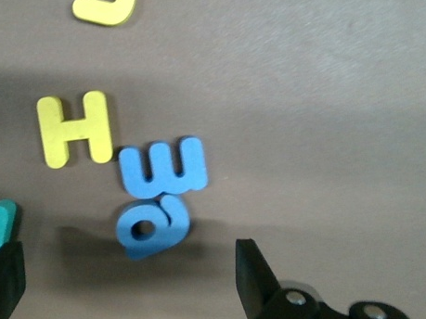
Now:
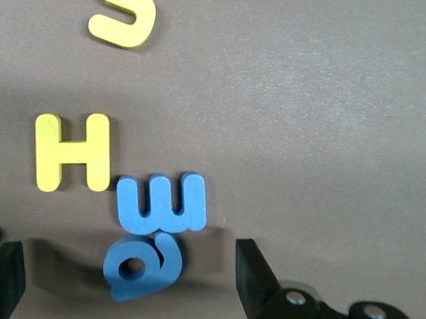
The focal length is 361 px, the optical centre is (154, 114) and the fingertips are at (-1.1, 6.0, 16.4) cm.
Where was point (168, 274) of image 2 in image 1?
[177, 231]
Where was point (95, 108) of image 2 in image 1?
[90, 86]
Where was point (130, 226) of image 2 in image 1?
[136, 192]
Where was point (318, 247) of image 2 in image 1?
[320, 193]
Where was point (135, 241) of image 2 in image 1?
[143, 205]
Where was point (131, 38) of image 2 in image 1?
[114, 15]
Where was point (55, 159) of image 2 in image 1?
[59, 138]
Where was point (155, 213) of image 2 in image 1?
[158, 178]
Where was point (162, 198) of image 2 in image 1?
[163, 163]
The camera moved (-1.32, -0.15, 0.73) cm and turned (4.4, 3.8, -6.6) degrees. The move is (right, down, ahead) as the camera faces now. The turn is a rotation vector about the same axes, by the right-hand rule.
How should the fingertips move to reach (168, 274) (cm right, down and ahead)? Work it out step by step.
Match in image 1: (177, 231)
Lens distortion: small
Without the rotation = (177, 231) rotated by (-4.4, -3.8, 6.6) degrees = (138, 263)
Parallax in x = 138 − 168 = -30 px
Pixels from centre = 138 − 154 = -16 px
Depth = (focal length × move right − pixels from centre × move ahead) / parallax = (361 × (-1.32) − (-16) × 0.73) / (-30) = (-476.52 − (-11.68)) / (-30) = -464.84 / (-30) = 15.5 cm
Right of the camera = (x − centre x) × depth / focal length = (168 − 154) × 15.5 / 361 = 0.6 cm
Down from the camera = (y − centre y) × depth / focal length = (274 − 114) × 15.5 / 361 = 6.9 cm
From the fingertips = (right, down, depth) − fingertips = (0.6, 6.9, 15.5) − (-1.1, 6.0, 16.4) = (1.7, 0.9, -0.9) cm
Would the fingertips close on that exact spot? yes
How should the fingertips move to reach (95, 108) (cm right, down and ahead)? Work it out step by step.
Match in image 1: (90, 86)
Lens distortion: small
Without the rotation = (90, 86) rotated by (-4.4, -3.8, 6.6) degrees = (67, 105)
Parallax in x = 67 − 95 = -28 px
Pixels from centre = 67 − 154 = -87 px
Depth = (focal length × move right − pixels from centre × move ahead) / parallax = (361 × (-1.32) − (-87) × 0.73) / (-28) = (-476.52 − (-63.51)) / (-28) = -413.01 / (-28) = 14.8 cm
Right of the camera = (x − centre x) × depth / focal length = (95 − 154) × 14.8 / 361 = -2.4 cm
Down from the camera = (y − centre y) × depth / focal length = (108 − 114) × 14.8 / 361 = -0.2 cm
From the fingertips = (right, down, depth) − fingertips = (-2.4, -0.2, 14.8) − (-1.1, 6.0, 16.4) = (-1.3, -6.2, -1.6) cm
Would the fingertips close on that exact spot? no
